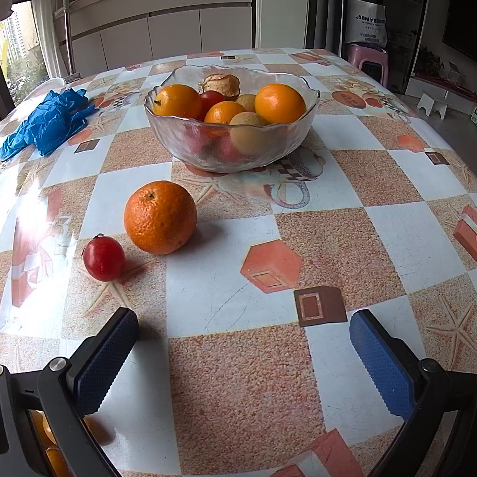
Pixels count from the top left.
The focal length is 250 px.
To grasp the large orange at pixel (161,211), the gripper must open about 4 cm.
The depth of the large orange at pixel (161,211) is 11 cm.
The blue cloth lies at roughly 21 cm from the camera.
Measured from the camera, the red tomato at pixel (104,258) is 11 cm away.
